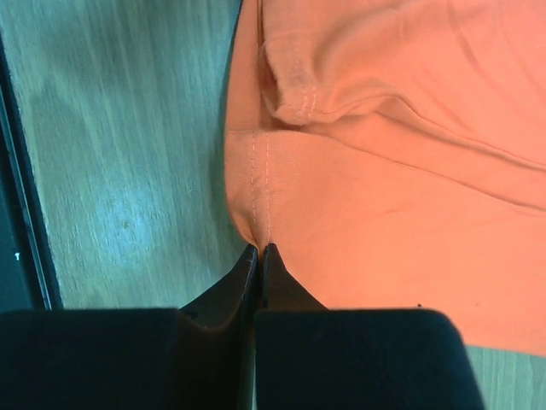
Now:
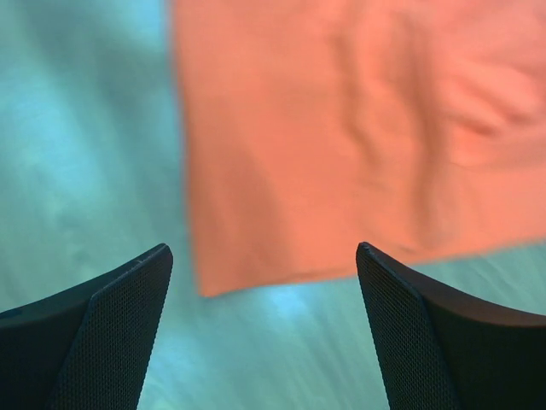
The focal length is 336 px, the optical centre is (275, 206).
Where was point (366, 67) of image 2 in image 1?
out of view
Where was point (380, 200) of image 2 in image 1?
out of view
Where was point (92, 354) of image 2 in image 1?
on the gripper
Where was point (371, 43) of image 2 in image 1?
out of view
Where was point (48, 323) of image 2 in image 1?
on the gripper
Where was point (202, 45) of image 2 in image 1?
out of view
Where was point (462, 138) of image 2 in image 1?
out of view
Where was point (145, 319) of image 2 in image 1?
on the gripper
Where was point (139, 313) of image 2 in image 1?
on the gripper
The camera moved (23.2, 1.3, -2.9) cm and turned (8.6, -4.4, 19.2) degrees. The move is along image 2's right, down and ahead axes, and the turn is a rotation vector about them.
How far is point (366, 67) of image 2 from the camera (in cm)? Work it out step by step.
Match in image 1: out of view, so can't triangulate
Depth by eye ≈ 25.7 cm
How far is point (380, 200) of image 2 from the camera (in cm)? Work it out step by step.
Match in image 1: out of view, so can't triangulate
Depth by eye ≈ 26.5 cm
